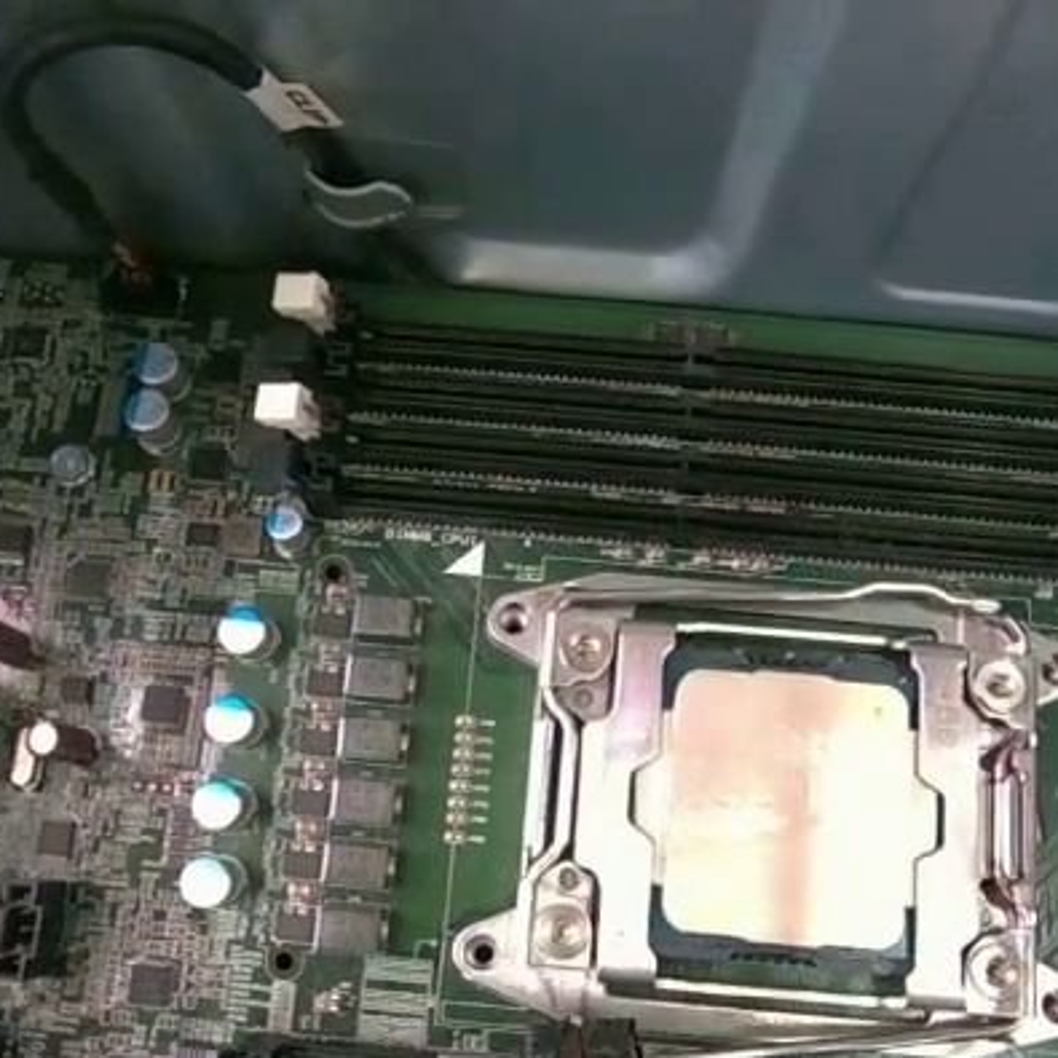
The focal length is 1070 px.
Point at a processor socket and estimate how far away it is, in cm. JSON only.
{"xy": [780, 828], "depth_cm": 17.0}
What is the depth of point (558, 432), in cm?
19.1
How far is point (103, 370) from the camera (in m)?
0.20
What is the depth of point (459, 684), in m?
0.18
